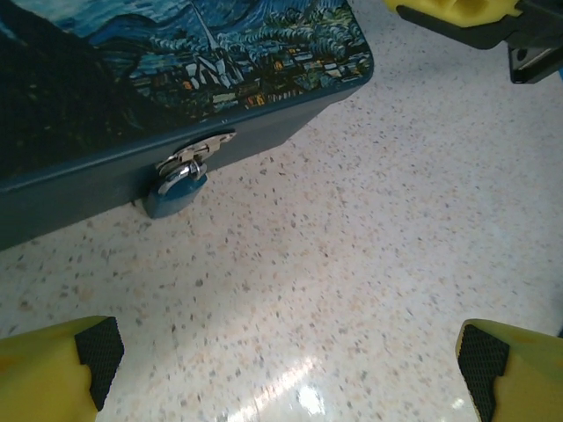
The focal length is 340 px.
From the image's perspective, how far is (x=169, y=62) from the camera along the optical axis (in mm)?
100

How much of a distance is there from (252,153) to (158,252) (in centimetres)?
7.1

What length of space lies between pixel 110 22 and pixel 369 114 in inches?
7.61

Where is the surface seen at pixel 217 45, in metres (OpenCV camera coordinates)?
(-0.021, -0.053, 0.110)

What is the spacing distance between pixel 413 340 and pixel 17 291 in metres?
0.215

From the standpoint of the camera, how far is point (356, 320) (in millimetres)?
203

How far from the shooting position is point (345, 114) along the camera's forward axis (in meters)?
0.238

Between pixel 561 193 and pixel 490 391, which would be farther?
pixel 561 193

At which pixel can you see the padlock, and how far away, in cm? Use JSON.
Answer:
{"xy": [180, 180], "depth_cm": 13.9}

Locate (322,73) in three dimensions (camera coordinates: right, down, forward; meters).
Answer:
(0.016, -0.052, 0.130)

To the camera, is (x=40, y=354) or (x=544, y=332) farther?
(x=544, y=332)

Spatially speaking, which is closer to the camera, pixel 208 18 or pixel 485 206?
pixel 208 18

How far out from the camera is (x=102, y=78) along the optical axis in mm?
90

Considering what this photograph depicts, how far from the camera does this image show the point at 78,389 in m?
0.077

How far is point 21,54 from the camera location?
8.2 cm

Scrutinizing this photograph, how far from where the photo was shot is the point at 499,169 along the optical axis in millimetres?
323

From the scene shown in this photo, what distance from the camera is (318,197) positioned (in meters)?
0.210

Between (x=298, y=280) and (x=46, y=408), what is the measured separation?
0.135 meters
